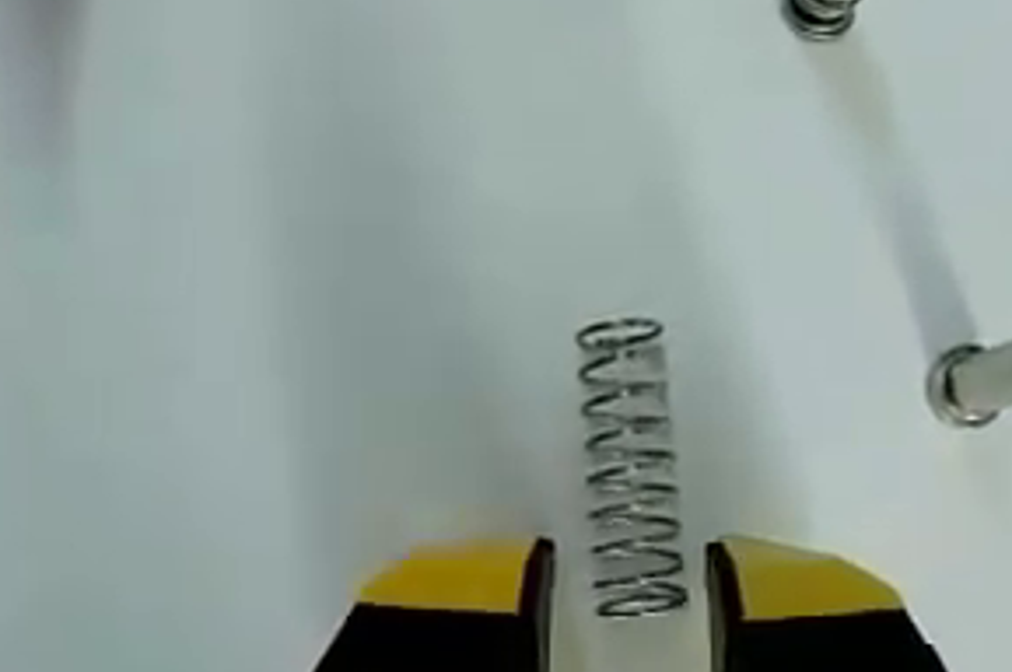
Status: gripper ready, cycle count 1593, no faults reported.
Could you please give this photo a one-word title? Coil
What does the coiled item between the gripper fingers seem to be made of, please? Thin metal wire
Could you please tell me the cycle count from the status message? The cycle count is 1593.
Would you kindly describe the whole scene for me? A thin wire spring lies on a pale, smooth surface between two black and yellow gripper fingers at the bottom of the view. On the right, two round, shiny metal ends are partly visible, one at the top and one at the edge. Soft shadows fall across the surface.
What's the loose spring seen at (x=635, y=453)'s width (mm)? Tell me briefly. About 16 millimetres across.
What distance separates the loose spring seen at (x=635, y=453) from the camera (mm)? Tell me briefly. Roughly 125 millimetres from the viewpoint.
